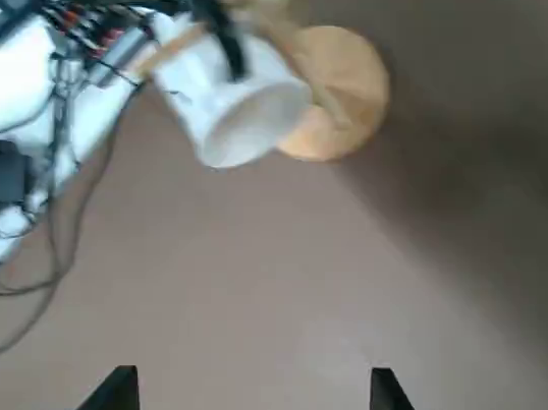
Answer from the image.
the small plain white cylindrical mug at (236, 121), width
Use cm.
8.5
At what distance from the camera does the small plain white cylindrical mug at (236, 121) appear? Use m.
0.288
